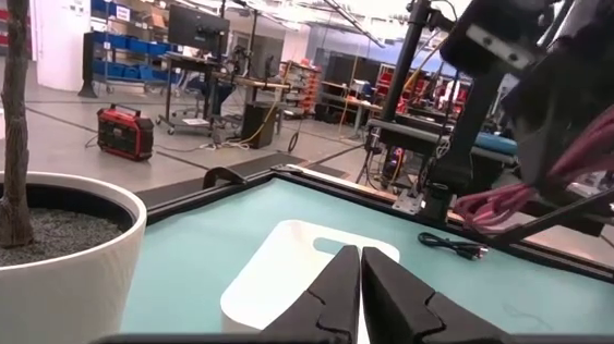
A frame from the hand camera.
- the white pot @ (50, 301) z distance from camera (inches): 6.4
- L/R offset from the fingertips to the white pot (inches; positive means right): -5.5
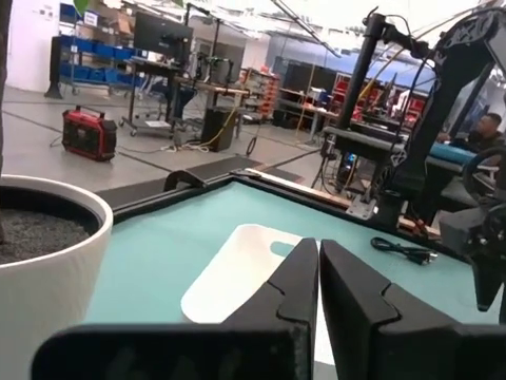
- the white pot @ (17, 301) z distance from camera (inches): 6.5
- L/R offset from the fingertips to the white pot (inches; count right as positive): -5.6
